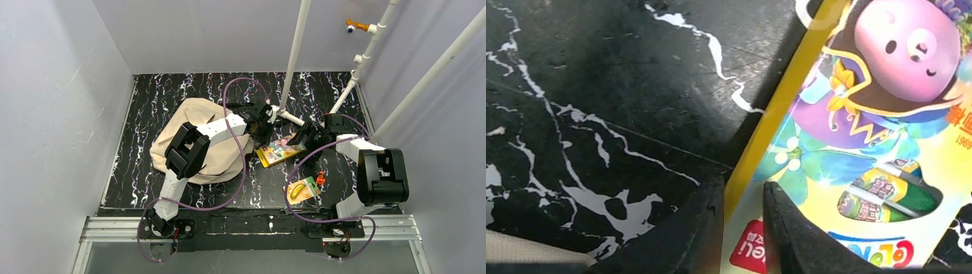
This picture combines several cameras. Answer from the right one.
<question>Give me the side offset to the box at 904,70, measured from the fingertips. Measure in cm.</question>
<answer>Right by 5.5 centimetres.</answer>
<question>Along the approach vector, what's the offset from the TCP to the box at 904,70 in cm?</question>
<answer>Approximately 2.9 centimetres.</answer>
